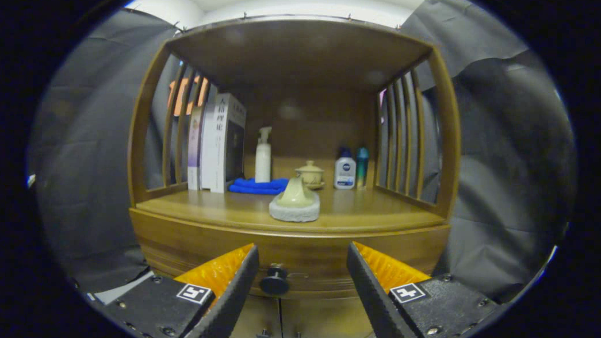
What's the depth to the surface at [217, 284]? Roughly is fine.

Roughly 8 centimeters from the viewpoint.

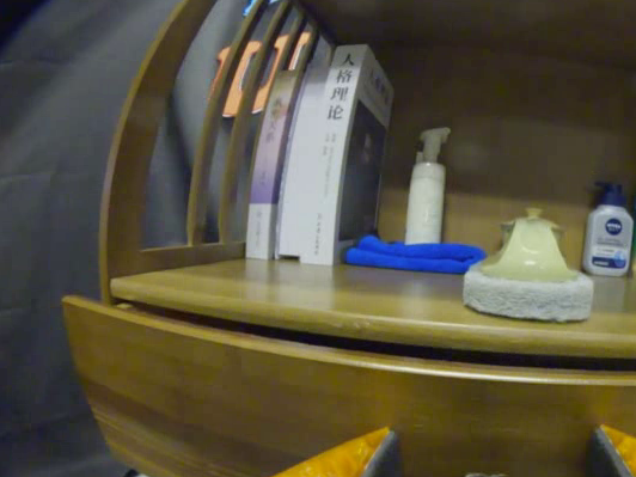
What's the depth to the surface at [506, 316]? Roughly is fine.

Roughly 18 centimeters from the viewpoint.

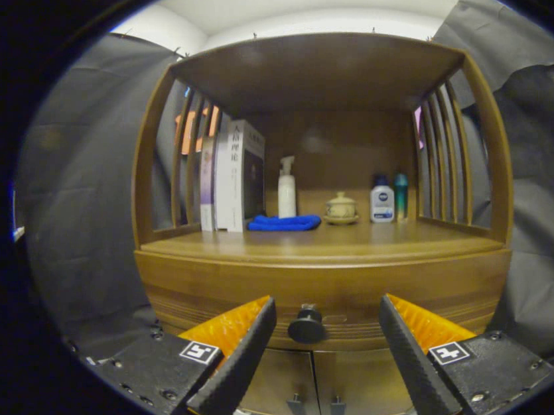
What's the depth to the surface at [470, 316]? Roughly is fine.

Roughly 16 centimeters from the viewpoint.

